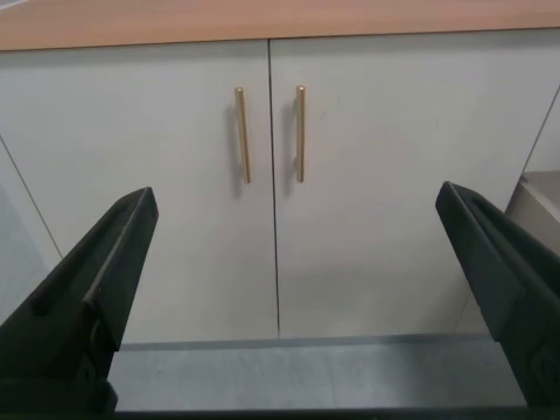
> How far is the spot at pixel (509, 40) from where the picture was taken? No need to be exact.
19 inches
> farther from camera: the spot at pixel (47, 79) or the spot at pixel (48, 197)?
The spot at pixel (48, 197)
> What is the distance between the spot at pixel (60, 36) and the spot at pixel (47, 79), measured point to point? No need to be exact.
3 inches
